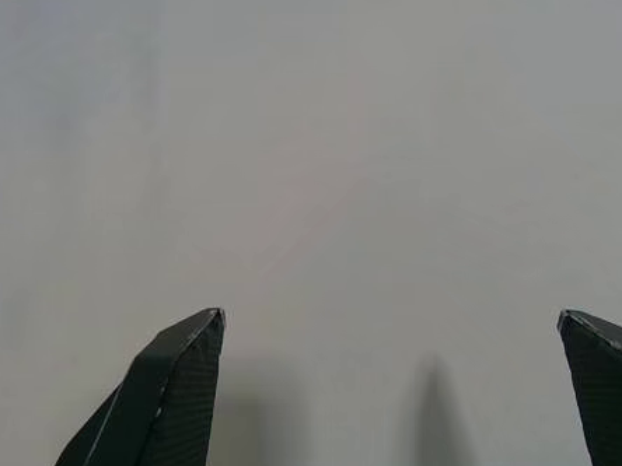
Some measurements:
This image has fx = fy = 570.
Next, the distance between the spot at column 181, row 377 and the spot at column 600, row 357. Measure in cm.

7 cm

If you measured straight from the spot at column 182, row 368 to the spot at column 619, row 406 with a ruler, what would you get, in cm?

6 cm

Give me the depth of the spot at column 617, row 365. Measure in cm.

8 cm

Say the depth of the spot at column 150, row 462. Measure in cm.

7 cm

